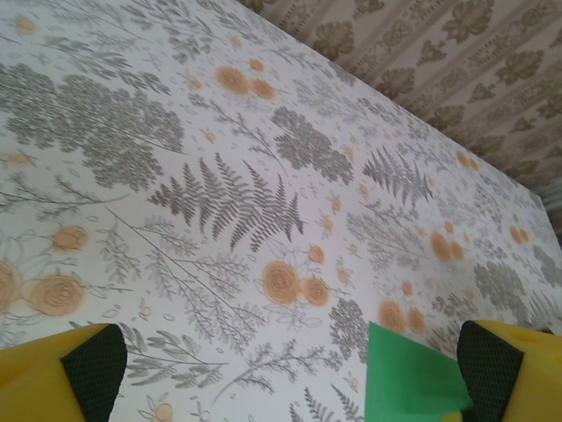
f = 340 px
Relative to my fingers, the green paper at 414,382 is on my right.
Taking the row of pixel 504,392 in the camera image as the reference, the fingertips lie above it.
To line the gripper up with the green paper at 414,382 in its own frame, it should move 13.7cm to the right and 24.9cm down.
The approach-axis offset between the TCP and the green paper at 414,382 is 17.6cm.
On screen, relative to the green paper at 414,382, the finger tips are higher.
